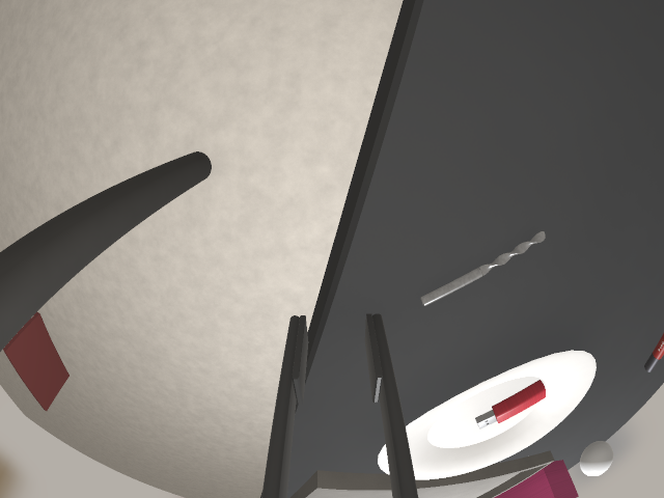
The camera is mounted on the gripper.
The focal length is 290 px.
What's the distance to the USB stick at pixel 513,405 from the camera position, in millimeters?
around 128 millimeters
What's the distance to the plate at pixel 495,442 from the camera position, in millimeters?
around 164 millimeters
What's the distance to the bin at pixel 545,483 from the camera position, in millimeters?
around 224 millimeters
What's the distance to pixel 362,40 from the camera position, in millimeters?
around 612 millimeters
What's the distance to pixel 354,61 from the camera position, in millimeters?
around 640 millimeters
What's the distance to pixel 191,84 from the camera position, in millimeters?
around 648 millimeters
